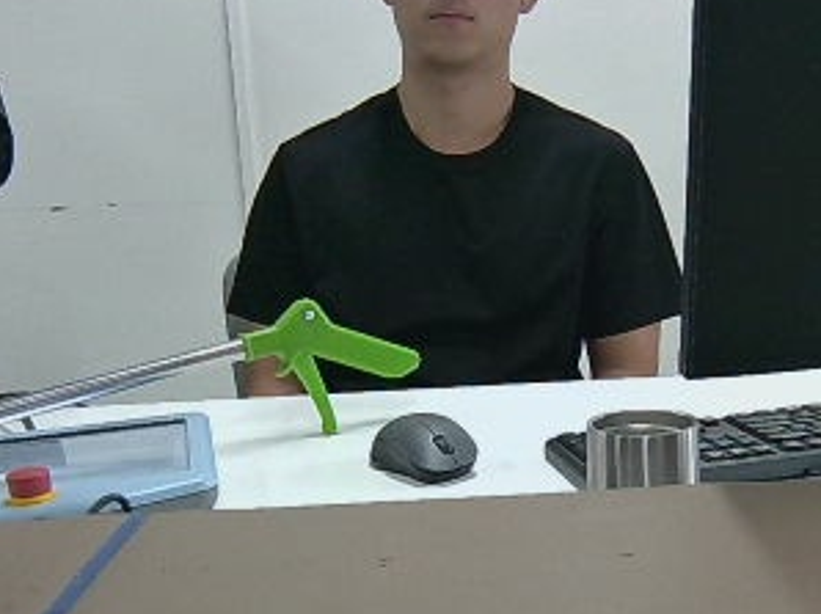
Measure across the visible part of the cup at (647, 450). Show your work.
True span ≈ 5.4 cm
Edge pixels: (588, 450), (695, 450)
Span in the image = 695 - 588 = 107 px
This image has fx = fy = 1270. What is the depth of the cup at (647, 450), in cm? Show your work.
Depth = focal length × true span / span in the image = 1270 × 5.4 / 107 = 64.1 cm
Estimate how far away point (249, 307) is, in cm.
148.9
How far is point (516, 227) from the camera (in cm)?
142.8
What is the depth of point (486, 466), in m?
1.021
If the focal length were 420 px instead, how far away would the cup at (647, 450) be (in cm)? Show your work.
Depth = focal length × true span / span in the image = 420 × 5.4 / 107 = 21.2 cm
